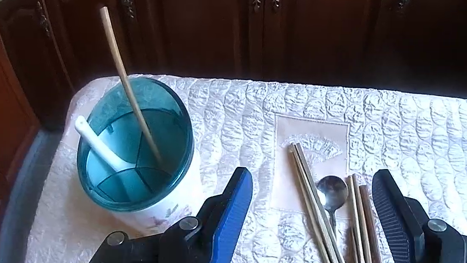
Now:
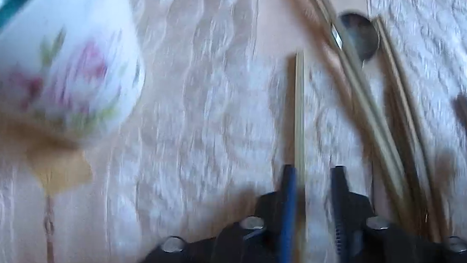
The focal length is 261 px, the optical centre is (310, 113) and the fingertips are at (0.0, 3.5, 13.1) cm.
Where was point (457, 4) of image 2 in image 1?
[421, 149]
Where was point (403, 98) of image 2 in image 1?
[358, 232]
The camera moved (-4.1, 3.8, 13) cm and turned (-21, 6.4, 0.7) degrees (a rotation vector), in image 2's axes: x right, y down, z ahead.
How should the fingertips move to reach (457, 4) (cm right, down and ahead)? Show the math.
Same point in image 1: (421, 149)
Lens distortion: too large to triangulate
Estimated depth ≈ 23.6 cm
Right of the camera ≈ 16.1 cm
Down from the camera ≈ -12.0 cm
From the fingertips = (right, down, depth) − fingertips = (16.1, -12.0, 23.6) − (0.0, 3.5, 13.1) = (16.1, -15.5, 10.5) cm
Between the fingers? no
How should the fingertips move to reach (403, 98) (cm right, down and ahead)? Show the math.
Same point in image 1: (358, 232)
Lens distortion: large, but it mostly cancels out here
Corrected for the turn = (358, 232) rotated by (21, -6.4, -0.7) degrees = (326, 128)
Shift in x = 326 − 403 = -77 px
Pixels from centre = 326 − 310 = 16 px
Depth = (focal length × move right − pixels from centre × move ahead) / shift = (261 × (-4.1) − 16 × 13) / (-77) = (-1070.1 − 208) / (-77) = -1278.1 / (-77) = 16.6 cm
Right of the camera ≈ 6.2 cm
Down from the camera ≈ -0.9 cm
From the fingertips = (right, down, depth) − fingertips = (6.2, -0.9, 16.6) − (0.0, 3.5, 13.1) = (6.2, -4.4, 3.5) cm
Between the fingers? no
